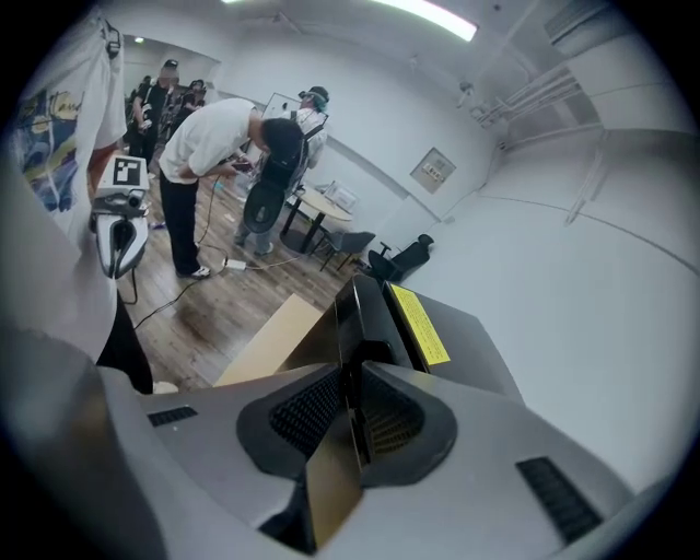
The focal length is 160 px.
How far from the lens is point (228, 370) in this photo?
14.61 inches

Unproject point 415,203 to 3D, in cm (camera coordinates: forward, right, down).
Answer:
(235.5, 97.8, -119.7)

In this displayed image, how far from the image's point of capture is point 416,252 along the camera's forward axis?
7.697 feet

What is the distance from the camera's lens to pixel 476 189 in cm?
196.9

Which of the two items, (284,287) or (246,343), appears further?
(284,287)

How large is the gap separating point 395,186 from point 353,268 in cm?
147.3

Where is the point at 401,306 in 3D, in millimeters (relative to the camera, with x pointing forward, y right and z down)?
(143, 44, 23)

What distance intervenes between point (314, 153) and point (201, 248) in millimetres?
1418

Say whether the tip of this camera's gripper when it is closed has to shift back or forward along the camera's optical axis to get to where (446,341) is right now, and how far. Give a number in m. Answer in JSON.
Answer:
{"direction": "forward", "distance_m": 0.042}

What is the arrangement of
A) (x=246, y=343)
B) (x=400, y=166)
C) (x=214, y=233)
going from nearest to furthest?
(x=246, y=343) < (x=214, y=233) < (x=400, y=166)

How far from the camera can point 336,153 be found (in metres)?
2.252

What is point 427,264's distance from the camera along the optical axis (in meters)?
2.093

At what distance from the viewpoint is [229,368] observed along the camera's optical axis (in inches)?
14.85

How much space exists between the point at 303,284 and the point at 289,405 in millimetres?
1852

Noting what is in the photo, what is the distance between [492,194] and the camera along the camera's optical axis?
155.9 centimetres

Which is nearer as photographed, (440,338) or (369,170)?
(440,338)

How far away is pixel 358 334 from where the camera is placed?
108mm

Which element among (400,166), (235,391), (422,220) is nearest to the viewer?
(235,391)

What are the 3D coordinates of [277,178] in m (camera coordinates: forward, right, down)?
(1.218, -0.640, -0.874)

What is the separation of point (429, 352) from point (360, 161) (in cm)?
285.7

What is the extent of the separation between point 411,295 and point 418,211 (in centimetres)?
266.5

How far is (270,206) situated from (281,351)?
1323 mm

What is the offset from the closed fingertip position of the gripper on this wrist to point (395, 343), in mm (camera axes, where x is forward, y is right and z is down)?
(2, 37, -9)

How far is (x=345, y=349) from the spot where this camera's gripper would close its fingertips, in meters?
0.007

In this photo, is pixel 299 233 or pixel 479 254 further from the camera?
pixel 299 233

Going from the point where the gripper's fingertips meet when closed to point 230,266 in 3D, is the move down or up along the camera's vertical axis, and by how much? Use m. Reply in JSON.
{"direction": "up", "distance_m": 0.191}

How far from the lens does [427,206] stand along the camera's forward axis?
7.556 feet
